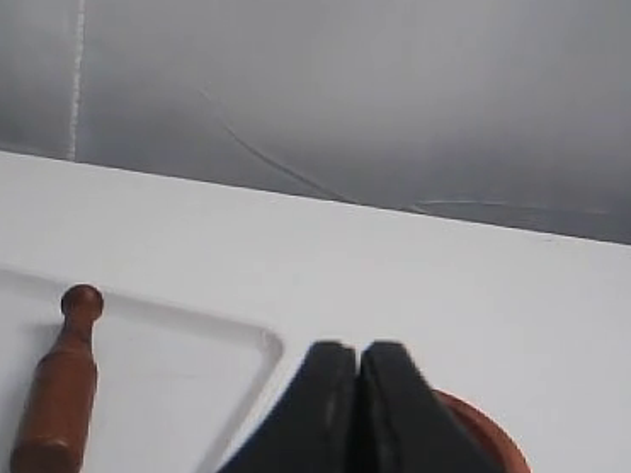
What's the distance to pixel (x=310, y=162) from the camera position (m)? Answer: 0.806 m
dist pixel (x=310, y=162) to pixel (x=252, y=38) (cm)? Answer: 12.9 cm
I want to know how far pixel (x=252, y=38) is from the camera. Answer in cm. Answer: 76.3 cm
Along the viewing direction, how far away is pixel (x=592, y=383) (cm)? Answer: 51.6 cm
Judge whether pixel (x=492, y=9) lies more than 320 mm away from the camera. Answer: yes
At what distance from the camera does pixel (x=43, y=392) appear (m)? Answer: 0.412 m
